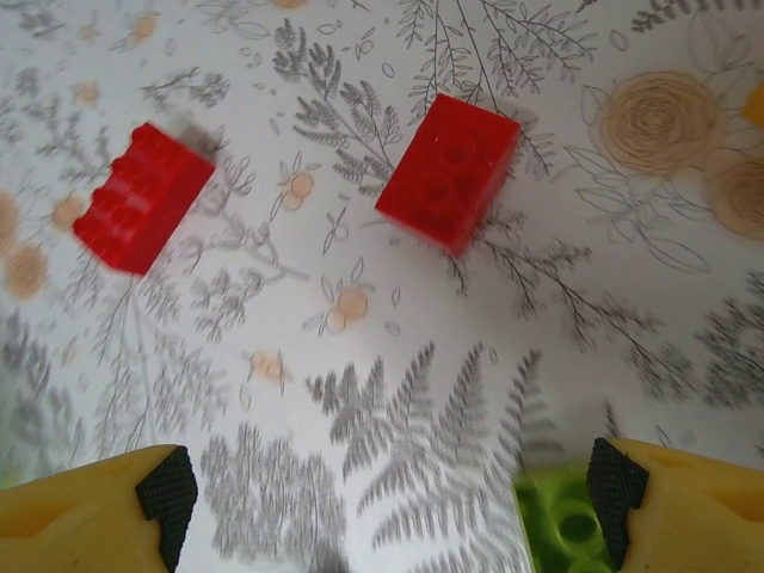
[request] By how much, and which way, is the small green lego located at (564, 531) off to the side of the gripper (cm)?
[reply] The lateral shift required before the jaws line up with the small green lego located at (564, 531) is 5.1 cm right.
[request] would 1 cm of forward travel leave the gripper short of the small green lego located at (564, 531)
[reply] yes
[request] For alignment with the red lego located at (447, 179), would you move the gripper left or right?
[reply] To reach the red lego located at (447, 179), the hand has to go right.
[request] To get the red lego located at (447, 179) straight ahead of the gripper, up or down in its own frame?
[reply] In the end effector's frame, the vertical direction toward the red lego located at (447, 179) is up.
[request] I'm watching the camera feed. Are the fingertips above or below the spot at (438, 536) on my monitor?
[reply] In the picture, the fingertips are above the spot at (438, 536).
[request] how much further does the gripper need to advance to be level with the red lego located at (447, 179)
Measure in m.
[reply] To be level with the red lego located at (447, 179), the gripper must still advance 0.091 m.
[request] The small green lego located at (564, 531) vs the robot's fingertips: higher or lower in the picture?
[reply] In the picture, the small green lego located at (564, 531) appears lower than the robot's fingertips.
